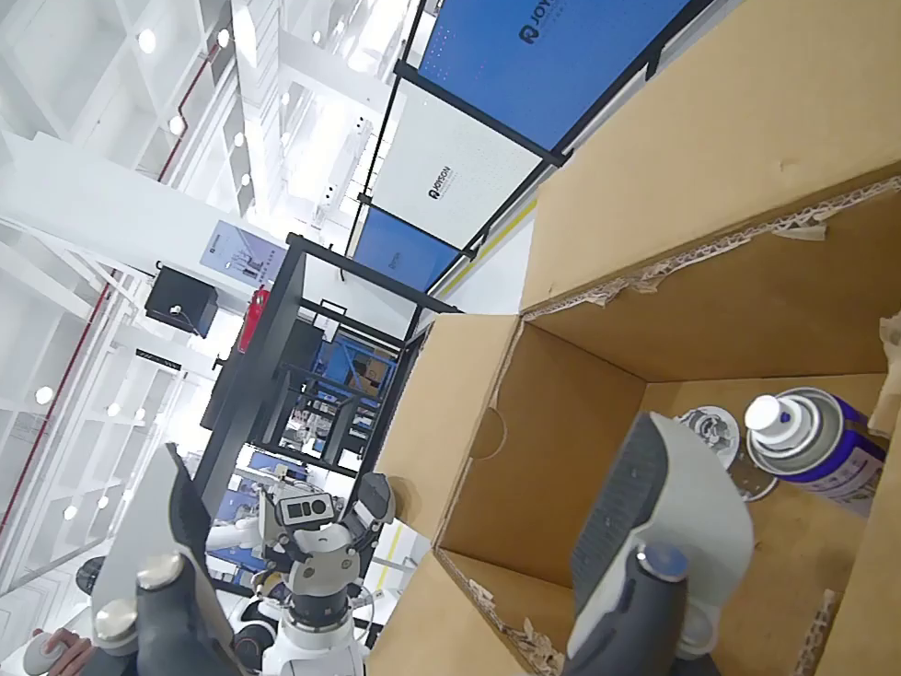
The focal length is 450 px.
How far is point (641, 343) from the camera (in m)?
0.358
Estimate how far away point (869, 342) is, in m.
0.223
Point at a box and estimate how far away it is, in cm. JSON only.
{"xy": [729, 246], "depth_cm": 20.6}
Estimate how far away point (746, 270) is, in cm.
21.6
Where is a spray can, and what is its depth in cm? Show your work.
Pixel: (806, 435)
Opposite edges: (797, 484), (836, 397)
Apparent size = √((836 − 797)² + (484 − 397)²) = 95 px
Real size ≈ 4.3 cm
Depth = focal length × real size ÷ apparent size = 450 × 4.3 ÷ 95 = 20.4 cm
